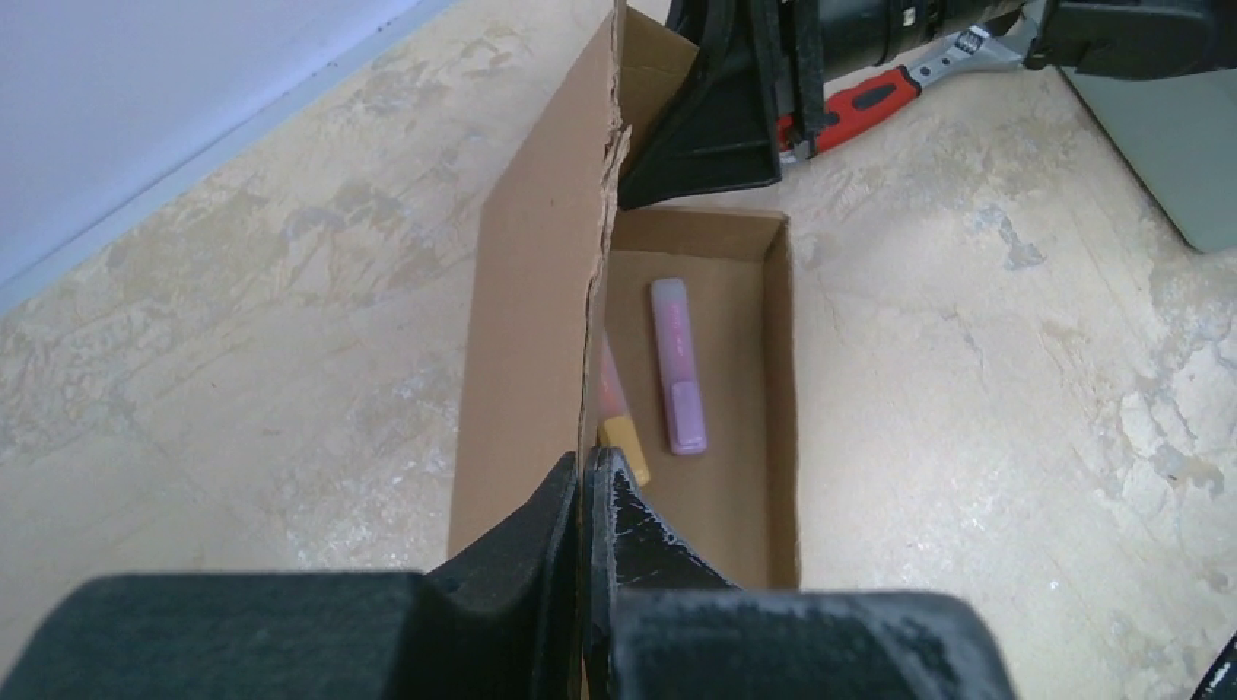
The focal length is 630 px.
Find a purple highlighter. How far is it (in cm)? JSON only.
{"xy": [671, 324], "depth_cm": 40.8}
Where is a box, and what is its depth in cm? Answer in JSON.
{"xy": [728, 502], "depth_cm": 39.3}
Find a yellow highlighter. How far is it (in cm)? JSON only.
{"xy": [616, 429], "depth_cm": 38.6}
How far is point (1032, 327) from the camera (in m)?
0.442
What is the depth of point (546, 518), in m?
0.103
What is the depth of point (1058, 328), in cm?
44.2
